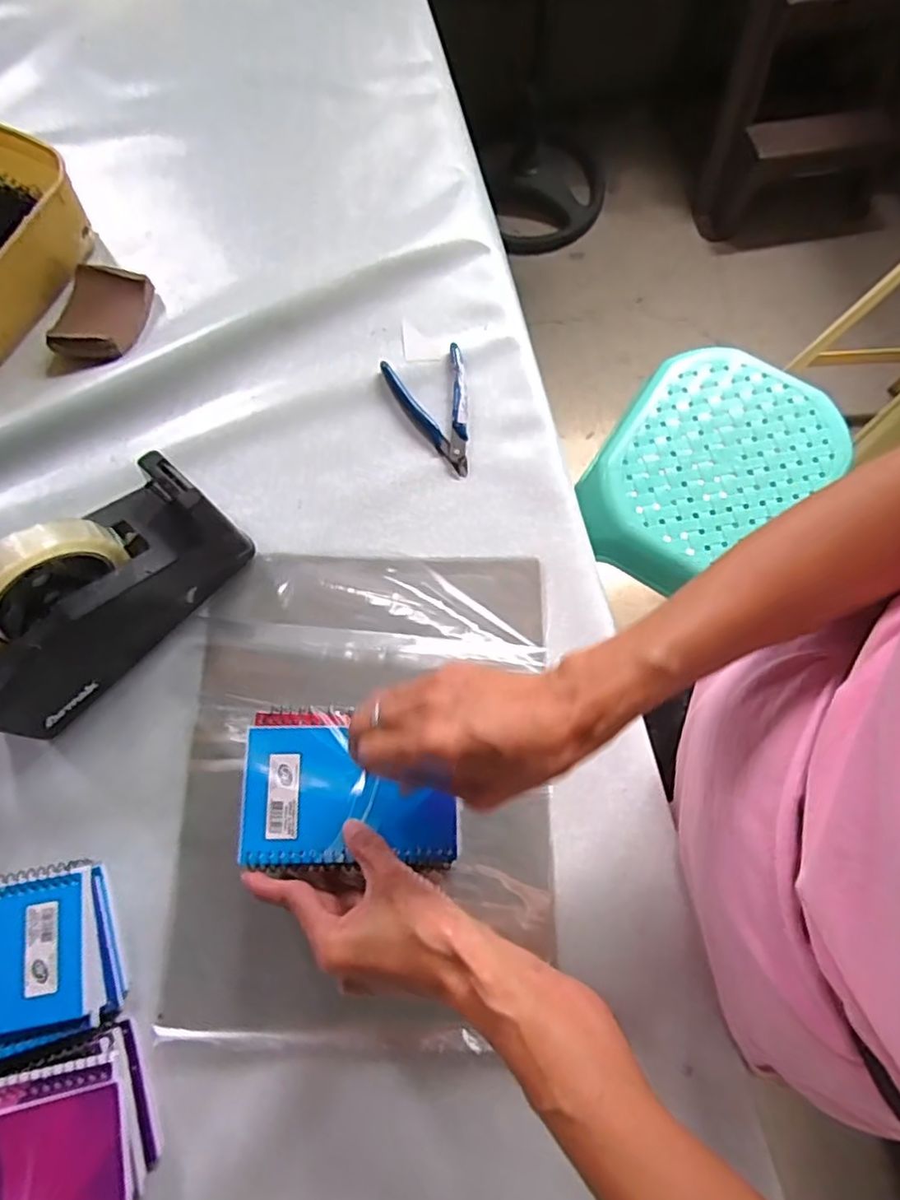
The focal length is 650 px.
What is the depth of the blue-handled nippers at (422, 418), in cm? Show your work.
Edge pixels: (381, 361), (465, 477)
Actual span ≈ 12.1 cm
Span in pixels = √((465 − 381)² + (477 − 361)²) = 143 px
Distance from the camera = focal length × actual span ÷ span in pixels = 650 × 12.1 ÷ 143 = 55.0 cm
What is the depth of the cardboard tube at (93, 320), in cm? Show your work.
Edge pixels: (125, 270), (80, 364)
Actual span ≈ 9.1 cm
Span in pixels = √((125 − 80)² + (364 − 270)²) = 104 px
Distance from the camera = focal length × actual span ÷ span in pixels = 650 × 9.1 ÷ 104 = 56.9 cm
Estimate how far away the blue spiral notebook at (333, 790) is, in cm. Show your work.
Edge pixels: (241, 800), (457, 802)
Actual span ≈ 13.4 cm
Span in pixels = √((457 − 241)² + (802 − 800)²) = 216 px
Distance from the camera = focal length × actual span ÷ span in pixels = 650 × 13.4 ÷ 216 = 40.3 cm
